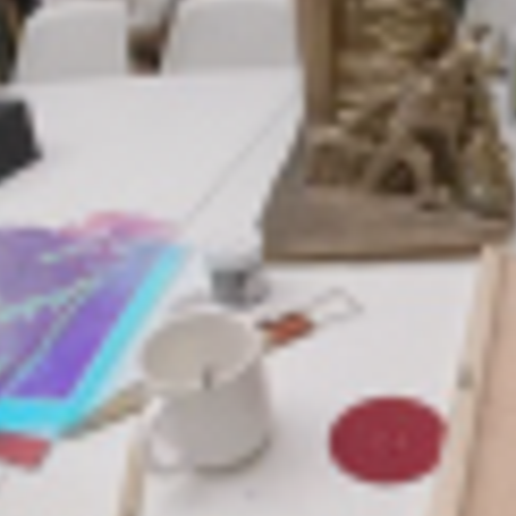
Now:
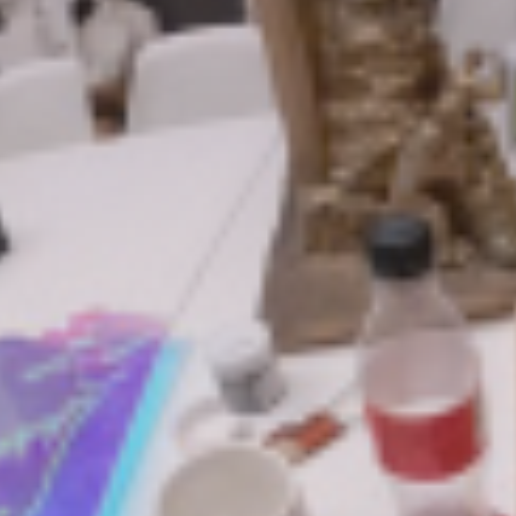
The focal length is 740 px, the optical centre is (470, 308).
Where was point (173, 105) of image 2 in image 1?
[207, 52]
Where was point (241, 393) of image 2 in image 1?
[229, 287]
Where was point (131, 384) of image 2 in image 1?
[134, 273]
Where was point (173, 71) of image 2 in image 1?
[211, 22]
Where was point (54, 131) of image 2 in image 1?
[93, 64]
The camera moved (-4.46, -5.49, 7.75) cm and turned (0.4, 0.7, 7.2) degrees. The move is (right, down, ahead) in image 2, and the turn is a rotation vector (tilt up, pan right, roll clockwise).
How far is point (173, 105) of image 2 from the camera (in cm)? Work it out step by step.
In image 1: (207, 52)
Lens distortion: too large to triangulate
Depth ≈ 155.1 cm
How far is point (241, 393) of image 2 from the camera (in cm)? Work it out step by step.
In image 1: (229, 287)
Lens distortion: too large to triangulate
Depth ≈ 57.7 cm
